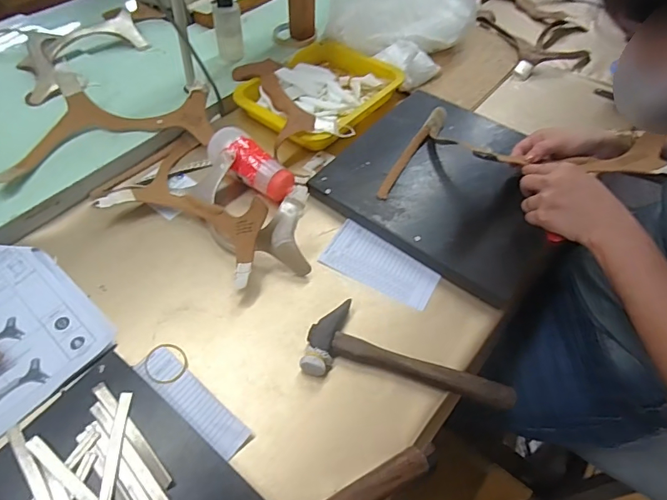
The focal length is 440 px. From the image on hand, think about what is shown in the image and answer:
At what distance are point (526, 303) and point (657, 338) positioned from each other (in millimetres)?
161

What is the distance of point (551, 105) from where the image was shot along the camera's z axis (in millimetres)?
776

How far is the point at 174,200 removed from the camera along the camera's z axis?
1.912 feet

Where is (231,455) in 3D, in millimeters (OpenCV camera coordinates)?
(-97, 194, 407)

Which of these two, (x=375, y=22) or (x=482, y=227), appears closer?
(x=482, y=227)

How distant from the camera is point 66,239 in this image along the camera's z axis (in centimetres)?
54.6

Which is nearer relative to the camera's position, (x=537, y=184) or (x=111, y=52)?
(x=537, y=184)

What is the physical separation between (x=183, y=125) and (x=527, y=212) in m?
0.49

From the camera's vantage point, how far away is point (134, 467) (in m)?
0.38

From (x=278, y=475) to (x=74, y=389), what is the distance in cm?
21.8

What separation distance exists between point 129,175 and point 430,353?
482 millimetres

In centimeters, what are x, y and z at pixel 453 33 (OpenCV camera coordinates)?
(21.6, -39.6, 81.7)

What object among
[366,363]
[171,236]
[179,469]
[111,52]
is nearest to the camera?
[179,469]

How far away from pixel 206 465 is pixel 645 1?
1.752 feet

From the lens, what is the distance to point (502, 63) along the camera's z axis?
846mm

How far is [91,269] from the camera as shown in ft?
1.73

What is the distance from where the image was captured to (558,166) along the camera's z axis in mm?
511

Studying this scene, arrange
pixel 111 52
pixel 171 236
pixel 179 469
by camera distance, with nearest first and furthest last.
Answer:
1. pixel 179 469
2. pixel 171 236
3. pixel 111 52

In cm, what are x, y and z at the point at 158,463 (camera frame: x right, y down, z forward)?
(-15.8, 19.2, 38.2)

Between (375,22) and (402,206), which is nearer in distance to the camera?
(402,206)

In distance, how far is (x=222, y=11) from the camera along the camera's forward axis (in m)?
0.72

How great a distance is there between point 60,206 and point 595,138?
70.6 cm

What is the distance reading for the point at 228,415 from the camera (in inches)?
16.94
